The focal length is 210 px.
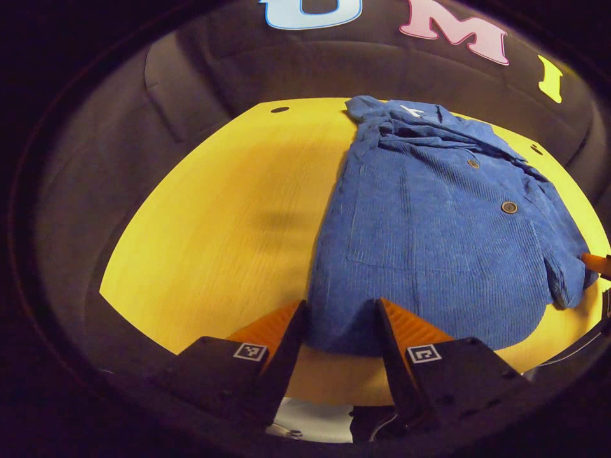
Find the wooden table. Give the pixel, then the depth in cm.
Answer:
[221,216], 25.5 cm

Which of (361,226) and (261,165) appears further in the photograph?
(261,165)

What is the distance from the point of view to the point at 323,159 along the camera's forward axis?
0.29 m

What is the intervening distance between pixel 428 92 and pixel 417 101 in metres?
0.06

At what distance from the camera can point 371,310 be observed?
0.14 m

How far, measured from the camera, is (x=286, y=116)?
45.4 centimetres

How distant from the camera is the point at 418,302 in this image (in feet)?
0.45

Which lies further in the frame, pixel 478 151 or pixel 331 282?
pixel 478 151

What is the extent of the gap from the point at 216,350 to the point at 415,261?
0.17 m

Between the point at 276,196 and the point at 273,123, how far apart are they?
305 millimetres

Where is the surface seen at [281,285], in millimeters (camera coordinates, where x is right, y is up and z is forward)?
(-23, -59, 181)

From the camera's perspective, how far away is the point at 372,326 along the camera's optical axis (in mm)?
133

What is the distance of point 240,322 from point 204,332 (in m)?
0.05

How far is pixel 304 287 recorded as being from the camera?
6.90 inches

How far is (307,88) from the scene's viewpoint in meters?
0.51

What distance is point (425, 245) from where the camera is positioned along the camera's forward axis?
16.6cm

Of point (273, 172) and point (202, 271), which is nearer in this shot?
point (202, 271)

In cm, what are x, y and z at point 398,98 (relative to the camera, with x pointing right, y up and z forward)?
(27.2, 48.4, 47.3)
